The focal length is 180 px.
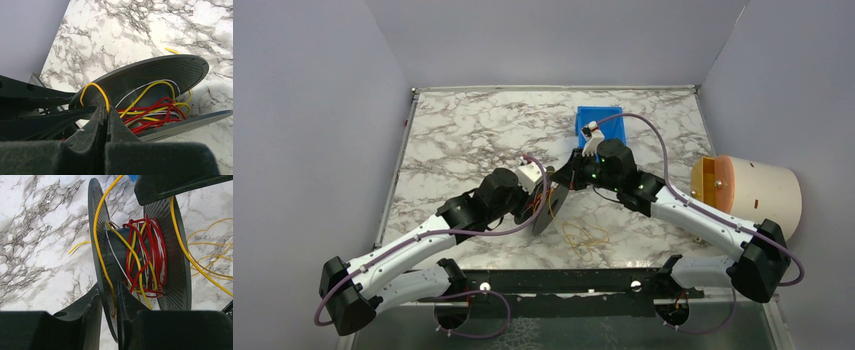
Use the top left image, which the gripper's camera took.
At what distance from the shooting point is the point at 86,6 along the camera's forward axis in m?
0.532

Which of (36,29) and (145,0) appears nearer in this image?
(145,0)

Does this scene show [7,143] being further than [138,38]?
No

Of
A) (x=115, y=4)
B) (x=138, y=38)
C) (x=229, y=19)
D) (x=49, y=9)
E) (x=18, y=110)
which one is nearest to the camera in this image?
(x=18, y=110)

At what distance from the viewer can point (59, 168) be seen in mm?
34

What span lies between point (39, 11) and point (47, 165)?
0.672 metres

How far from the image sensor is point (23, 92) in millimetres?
171

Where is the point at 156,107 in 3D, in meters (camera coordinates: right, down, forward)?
(0.048, 0.024, 0.215)

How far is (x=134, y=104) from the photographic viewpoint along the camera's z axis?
0.220 m

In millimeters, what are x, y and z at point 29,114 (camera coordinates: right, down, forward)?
(-96, 30, 194)

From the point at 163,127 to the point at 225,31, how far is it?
21.3cm

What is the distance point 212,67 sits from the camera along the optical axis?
293mm

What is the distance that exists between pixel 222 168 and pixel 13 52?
662mm

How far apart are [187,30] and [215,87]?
0.117m

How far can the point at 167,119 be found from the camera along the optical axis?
0.209m

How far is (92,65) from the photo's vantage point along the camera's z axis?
479mm

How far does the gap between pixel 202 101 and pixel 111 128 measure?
0.248 m

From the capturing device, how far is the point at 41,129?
0.173 meters

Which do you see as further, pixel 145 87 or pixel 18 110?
pixel 145 87

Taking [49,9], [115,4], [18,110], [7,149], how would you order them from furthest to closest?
[49,9] > [115,4] > [18,110] > [7,149]

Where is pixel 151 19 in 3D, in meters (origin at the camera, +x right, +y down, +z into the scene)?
(0.074, -0.146, 0.381)

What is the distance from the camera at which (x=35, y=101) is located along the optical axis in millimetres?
181

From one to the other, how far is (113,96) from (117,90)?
0.043 feet
